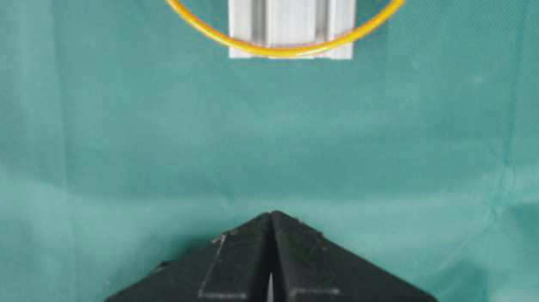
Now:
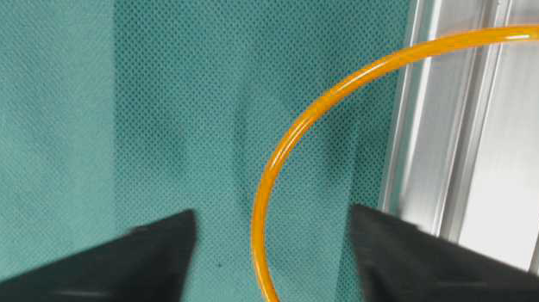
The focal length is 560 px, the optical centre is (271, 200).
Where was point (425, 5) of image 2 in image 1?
out of view
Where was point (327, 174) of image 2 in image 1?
out of view
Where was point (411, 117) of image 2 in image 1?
out of view
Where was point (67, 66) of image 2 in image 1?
out of view
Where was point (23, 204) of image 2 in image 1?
out of view
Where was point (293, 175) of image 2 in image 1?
out of view
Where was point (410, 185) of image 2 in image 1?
out of view
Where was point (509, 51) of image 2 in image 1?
out of view
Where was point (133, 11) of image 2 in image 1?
out of view
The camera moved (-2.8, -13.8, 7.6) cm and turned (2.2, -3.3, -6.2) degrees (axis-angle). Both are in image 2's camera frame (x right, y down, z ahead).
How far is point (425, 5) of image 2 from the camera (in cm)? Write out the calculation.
Same point in image 1: out of view, so can't triangulate
Depth by eye ≈ 15.6 cm
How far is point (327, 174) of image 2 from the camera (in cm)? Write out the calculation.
Same point in image 1: out of view, so can't triangulate
Depth by eye ≈ 19.0 cm
